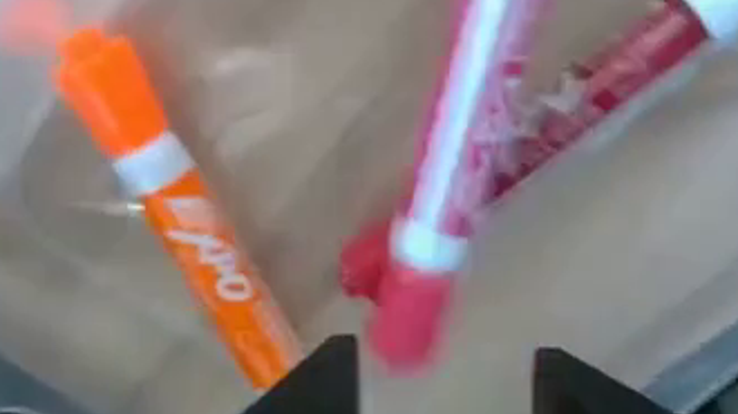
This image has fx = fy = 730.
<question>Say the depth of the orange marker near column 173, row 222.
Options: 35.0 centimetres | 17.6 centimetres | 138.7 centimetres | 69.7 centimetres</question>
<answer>17.6 centimetres</answer>
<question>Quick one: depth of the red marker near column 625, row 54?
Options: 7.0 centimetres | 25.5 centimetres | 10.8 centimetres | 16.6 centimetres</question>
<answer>16.6 centimetres</answer>
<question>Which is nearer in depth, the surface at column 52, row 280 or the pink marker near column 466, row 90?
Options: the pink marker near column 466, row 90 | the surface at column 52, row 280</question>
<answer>the pink marker near column 466, row 90</answer>
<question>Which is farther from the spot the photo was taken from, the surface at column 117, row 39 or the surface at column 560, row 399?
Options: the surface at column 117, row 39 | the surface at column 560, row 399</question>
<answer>the surface at column 117, row 39</answer>
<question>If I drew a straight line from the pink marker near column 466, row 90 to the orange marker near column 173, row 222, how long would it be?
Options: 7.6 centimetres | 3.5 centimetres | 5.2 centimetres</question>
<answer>7.6 centimetres</answer>
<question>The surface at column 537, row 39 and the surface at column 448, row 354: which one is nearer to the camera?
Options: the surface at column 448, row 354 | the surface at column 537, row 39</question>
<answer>the surface at column 537, row 39</answer>
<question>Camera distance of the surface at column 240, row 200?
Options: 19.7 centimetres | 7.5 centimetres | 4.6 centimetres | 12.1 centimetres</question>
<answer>19.7 centimetres</answer>
